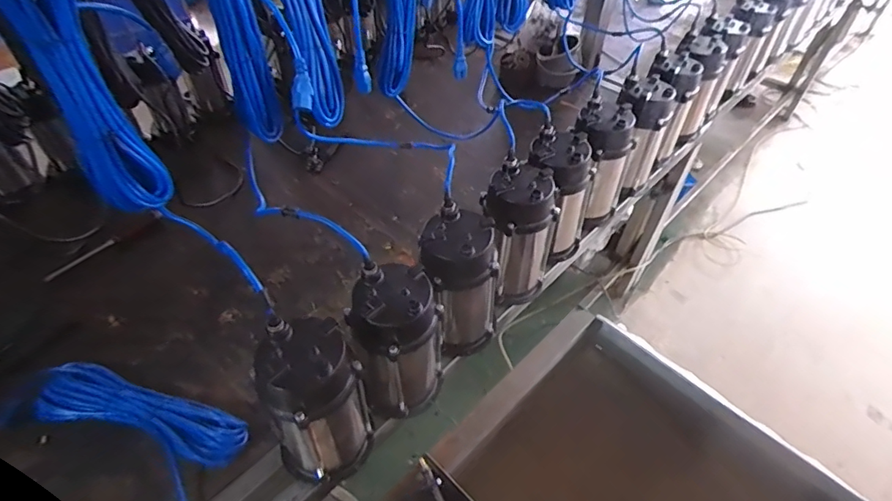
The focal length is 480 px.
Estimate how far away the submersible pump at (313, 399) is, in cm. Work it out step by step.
Endpoints: (297, 318), (328, 480)
Actual size ≈ 23.1 cm
Apparent size = √((328 - 297)² + (480 - 318)²) = 165 px
Distance from the camera = focal length · actual size / apparent size = 480 · 23.1 / 165 = 67.2 cm
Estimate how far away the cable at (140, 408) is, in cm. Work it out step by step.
Endpoints: (40, 388), (246, 443)
Actual size ≈ 34.0 cm
Apparent size = √((246 - 40)² + (443 - 388)²) = 213 px
Distance from the camera = focal length · actual size / apparent size = 480 · 34.0 / 213 = 76.6 cm
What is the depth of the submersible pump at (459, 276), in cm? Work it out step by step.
Endpoints: (447, 195), (467, 355)
Actual size ≈ 27.7 cm
Apparent size = √((467 - 447)² + (355 - 195)²) = 161 px
Distance from the camera = focal length · actual size / apparent size = 480 · 27.7 / 161 = 82.6 cm
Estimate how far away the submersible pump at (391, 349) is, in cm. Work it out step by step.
Endpoints: (370, 261), (414, 415)
Actual size ≈ 25.0 cm
Apparent size = √((414 - 370)² + (415 - 261)²) = 160 px
Distance from the camera = focal length · actual size / apparent size = 480 · 25.0 / 160 = 75.0 cm
